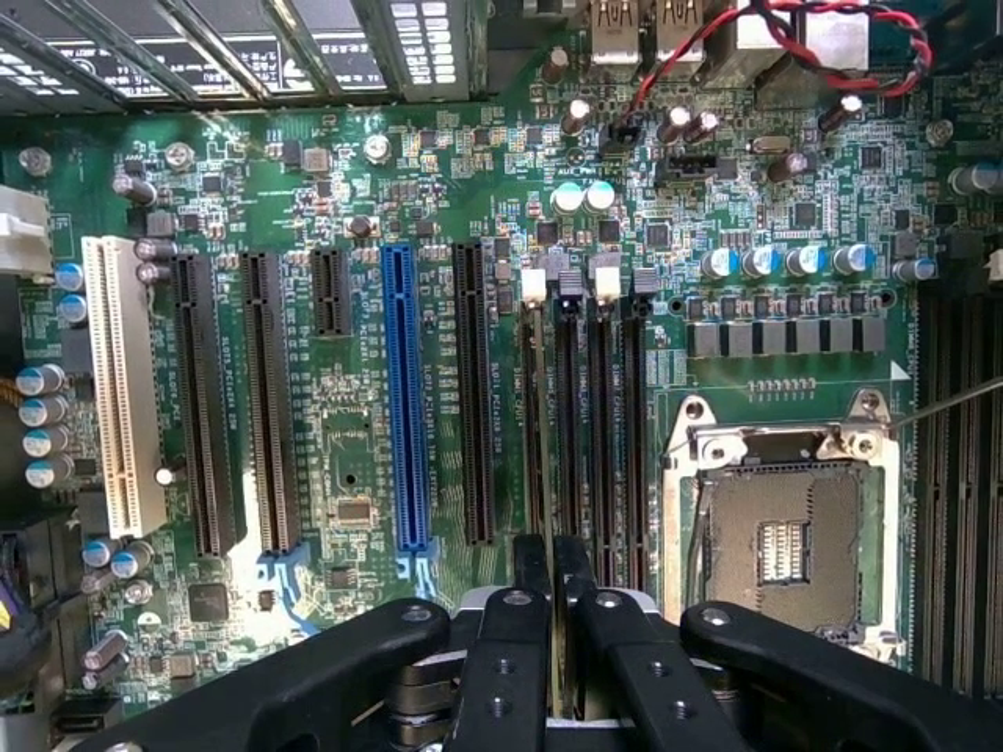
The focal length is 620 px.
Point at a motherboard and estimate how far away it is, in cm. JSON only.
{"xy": [364, 345], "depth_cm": 18.9}
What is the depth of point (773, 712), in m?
0.092
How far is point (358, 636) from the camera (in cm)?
9.6
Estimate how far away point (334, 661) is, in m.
0.088
